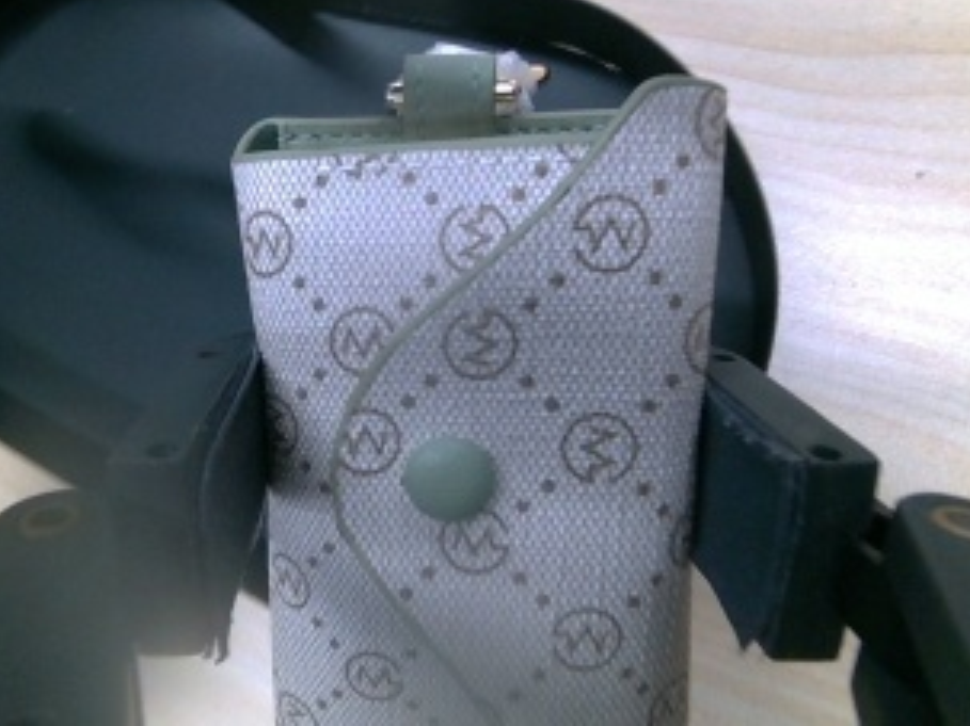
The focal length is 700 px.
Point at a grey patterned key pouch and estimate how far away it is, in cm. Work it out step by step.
Pixel: (478, 247)
Opposite edges: (267, 390), (702, 390)
Size in the image = 702 − 267 = 435 px
Physical size ≈ 5.0 cm
Depth = focal length × physical size ÷ size in the image = 700 × 5.0 ÷ 435 = 8.0 cm
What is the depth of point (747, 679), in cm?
15.0
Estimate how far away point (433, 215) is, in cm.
7.4
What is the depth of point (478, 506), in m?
0.078
